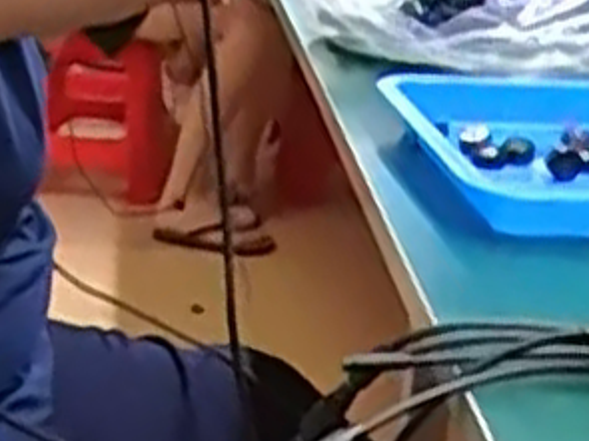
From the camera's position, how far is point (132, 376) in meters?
1.090

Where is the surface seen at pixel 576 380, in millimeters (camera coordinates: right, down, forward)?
(121, 69, 605)

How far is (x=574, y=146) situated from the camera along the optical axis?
92.7cm

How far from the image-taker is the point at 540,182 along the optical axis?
35.21 inches

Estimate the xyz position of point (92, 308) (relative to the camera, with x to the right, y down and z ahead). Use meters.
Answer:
(-0.228, 0.100, 1.548)

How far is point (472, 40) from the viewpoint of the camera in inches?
44.56

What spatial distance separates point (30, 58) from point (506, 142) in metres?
0.335

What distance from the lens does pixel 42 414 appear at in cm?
91.7

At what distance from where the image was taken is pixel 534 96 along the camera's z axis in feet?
3.202

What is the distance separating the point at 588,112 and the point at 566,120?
19 mm

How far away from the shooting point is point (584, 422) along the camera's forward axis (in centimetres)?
57.8

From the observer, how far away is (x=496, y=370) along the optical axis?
596mm

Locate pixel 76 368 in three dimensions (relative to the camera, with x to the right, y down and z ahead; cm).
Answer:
(-17.3, 11.7, 108.4)

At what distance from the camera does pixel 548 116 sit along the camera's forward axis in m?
0.967
